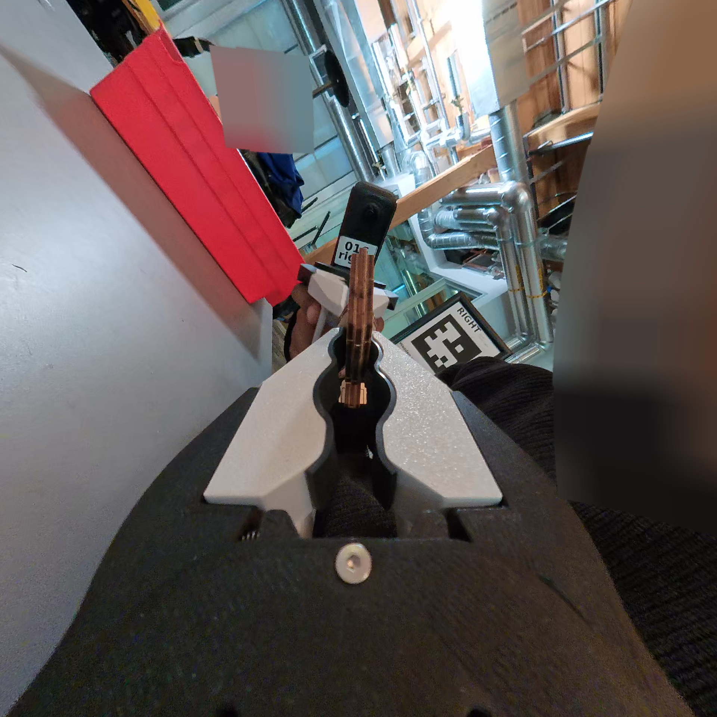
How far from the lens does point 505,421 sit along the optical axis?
301 millimetres

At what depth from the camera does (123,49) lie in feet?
8.261

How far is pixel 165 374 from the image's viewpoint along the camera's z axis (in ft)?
0.578

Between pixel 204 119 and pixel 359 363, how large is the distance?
0.375 metres

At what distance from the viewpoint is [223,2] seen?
4.494m

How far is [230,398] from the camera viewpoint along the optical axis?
23.4 cm

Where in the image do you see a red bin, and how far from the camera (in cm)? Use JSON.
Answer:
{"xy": [186, 163], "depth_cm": 34.8}

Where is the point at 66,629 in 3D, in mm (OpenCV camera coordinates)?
(-77, 71, 79)

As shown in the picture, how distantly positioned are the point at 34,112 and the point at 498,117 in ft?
9.698

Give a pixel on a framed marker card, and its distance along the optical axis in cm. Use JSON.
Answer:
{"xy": [450, 341], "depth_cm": 90.8}

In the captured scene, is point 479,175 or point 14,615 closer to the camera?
point 14,615

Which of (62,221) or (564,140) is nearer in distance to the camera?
(62,221)

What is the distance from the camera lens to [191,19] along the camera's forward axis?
4471 millimetres

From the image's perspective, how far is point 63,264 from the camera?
150 mm

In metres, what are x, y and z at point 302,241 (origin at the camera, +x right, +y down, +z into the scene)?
(-0.824, -1.729, 4.442)

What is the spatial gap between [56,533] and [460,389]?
365 millimetres

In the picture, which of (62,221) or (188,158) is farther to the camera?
(188,158)

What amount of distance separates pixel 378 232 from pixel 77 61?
395 millimetres

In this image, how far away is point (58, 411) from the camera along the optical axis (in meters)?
0.108
